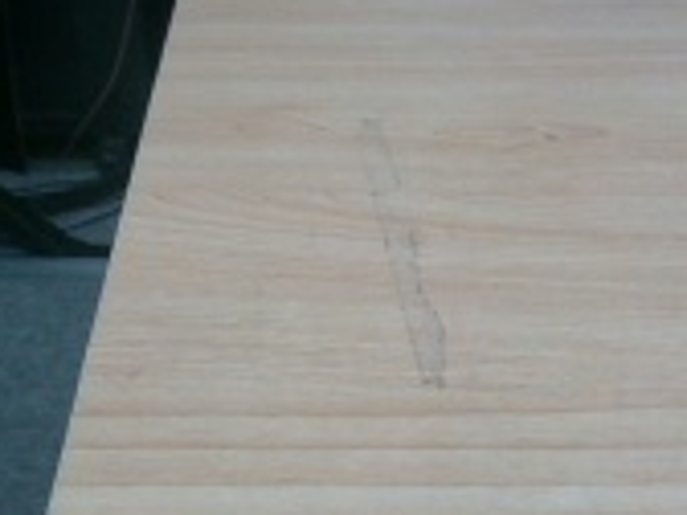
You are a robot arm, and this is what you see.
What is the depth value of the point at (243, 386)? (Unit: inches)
Roughly 8.3 in
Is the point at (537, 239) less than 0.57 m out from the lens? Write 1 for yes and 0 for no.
1
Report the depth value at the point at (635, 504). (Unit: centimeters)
Roughly 19.0 cm
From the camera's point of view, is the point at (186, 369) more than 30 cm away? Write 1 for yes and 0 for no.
0
